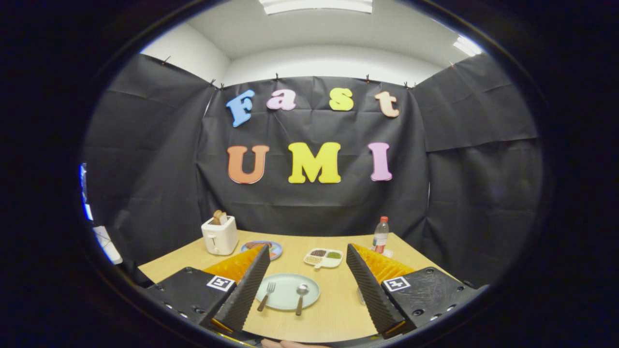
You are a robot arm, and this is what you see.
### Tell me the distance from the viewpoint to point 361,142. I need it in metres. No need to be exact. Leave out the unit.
1.08

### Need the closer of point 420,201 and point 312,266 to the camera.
point 312,266

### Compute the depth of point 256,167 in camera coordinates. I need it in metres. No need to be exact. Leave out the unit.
1.05

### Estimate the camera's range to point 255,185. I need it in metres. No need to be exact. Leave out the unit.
1.05

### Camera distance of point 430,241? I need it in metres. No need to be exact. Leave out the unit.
0.81

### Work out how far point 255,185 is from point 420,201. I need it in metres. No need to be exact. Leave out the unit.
1.23

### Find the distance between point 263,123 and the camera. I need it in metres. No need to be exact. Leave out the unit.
1.07

